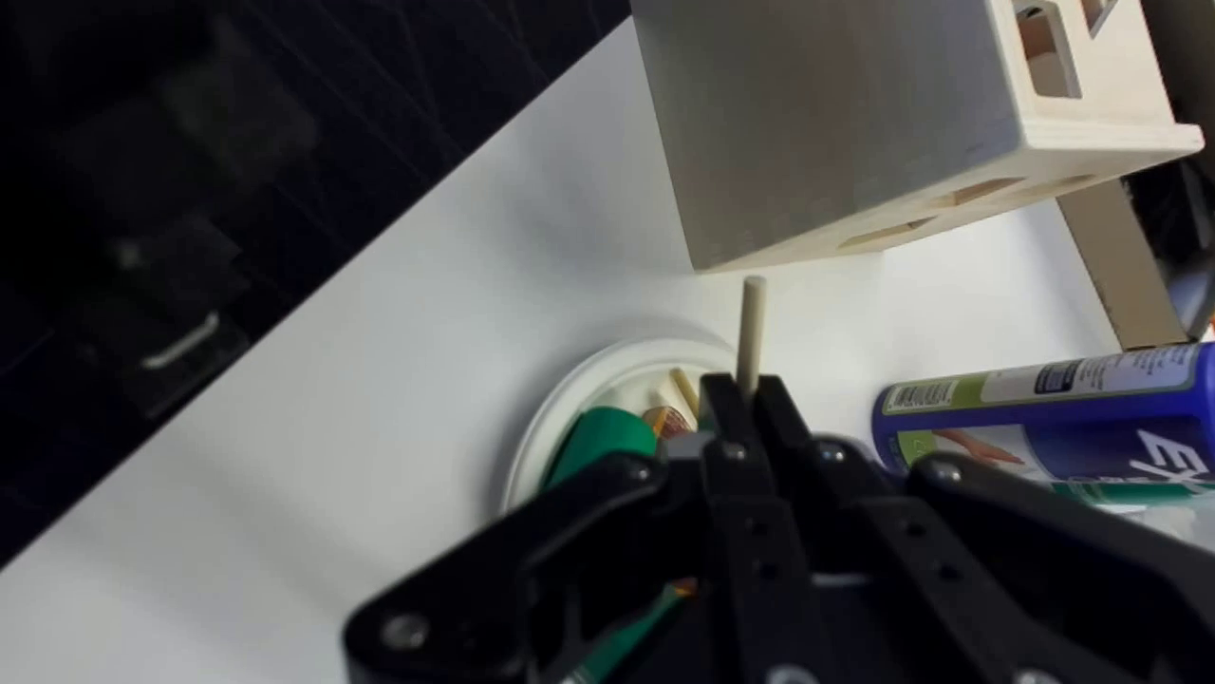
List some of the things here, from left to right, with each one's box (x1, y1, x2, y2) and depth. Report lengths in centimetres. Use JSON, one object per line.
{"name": "green cylindrical object", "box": [543, 408, 679, 684], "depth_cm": 24.5}
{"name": "wooden box", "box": [633, 0, 1203, 270], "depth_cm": 25.2}
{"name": "blue spray can", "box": [872, 344, 1215, 503], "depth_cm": 25.8}
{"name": "cardboard box", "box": [1057, 180, 1189, 350], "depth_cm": 50.9}

